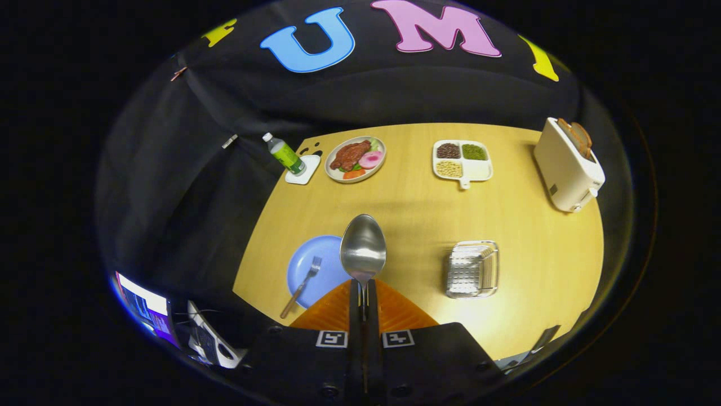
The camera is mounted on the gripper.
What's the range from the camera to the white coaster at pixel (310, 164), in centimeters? approx. 65.8 cm
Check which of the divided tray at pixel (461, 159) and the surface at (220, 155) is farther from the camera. the surface at (220, 155)
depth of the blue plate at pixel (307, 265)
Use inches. approx. 16.8 in
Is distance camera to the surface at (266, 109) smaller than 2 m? yep
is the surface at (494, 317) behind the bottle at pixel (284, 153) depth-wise nope
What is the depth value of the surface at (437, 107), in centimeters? approx. 52.3 cm
